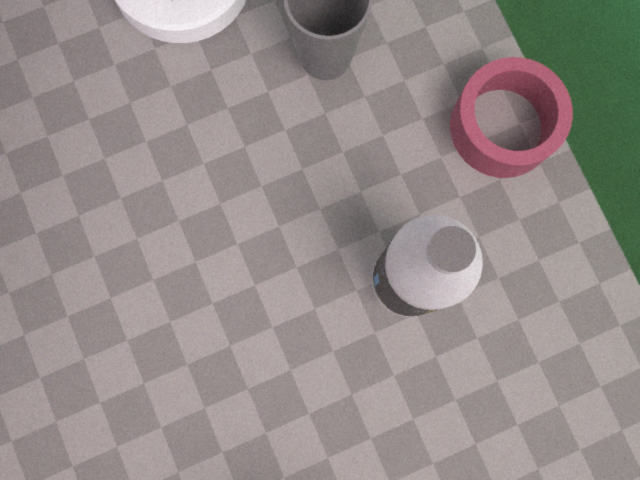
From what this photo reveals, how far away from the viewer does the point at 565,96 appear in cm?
62.3

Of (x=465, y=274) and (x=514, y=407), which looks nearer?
(x=465, y=274)

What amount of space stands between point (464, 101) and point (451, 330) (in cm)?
21.0

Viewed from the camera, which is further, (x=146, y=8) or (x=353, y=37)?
(x=146, y=8)

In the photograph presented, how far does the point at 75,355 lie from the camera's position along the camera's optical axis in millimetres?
630

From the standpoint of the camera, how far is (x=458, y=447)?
62.1 cm

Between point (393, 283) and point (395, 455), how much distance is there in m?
0.200

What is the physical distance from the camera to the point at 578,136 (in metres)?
1.023

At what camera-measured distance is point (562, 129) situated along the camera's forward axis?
61.8 cm

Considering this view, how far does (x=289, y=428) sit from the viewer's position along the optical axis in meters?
0.622

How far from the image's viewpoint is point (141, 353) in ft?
2.070

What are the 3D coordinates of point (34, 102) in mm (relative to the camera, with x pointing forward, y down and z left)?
(667, -133, 277)

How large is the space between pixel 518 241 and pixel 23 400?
1.573 ft

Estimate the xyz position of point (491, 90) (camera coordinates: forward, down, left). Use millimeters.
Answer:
(672, -146, -168)

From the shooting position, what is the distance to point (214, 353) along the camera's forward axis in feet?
2.072

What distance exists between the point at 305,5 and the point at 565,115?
0.835ft

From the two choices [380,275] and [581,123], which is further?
[581,123]
